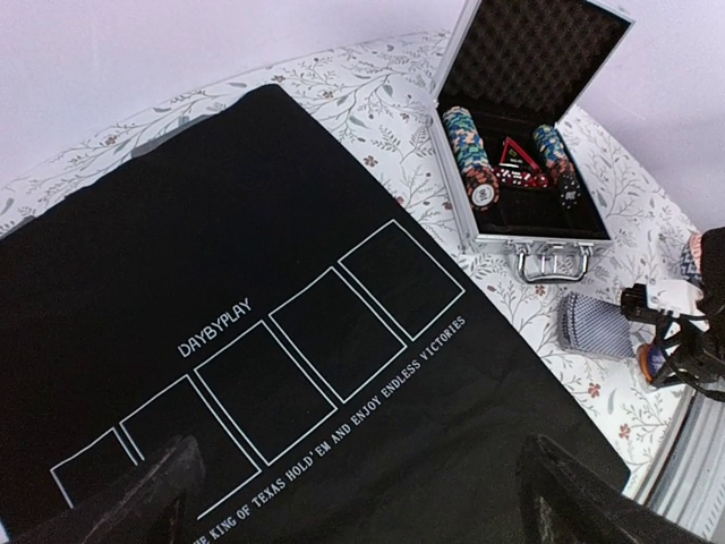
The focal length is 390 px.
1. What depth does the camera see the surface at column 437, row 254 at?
~36 centimetres
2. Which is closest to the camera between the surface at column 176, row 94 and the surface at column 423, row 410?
the surface at column 423, row 410
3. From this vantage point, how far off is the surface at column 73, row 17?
~26 centimetres
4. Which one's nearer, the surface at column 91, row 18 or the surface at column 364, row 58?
the surface at column 91, row 18
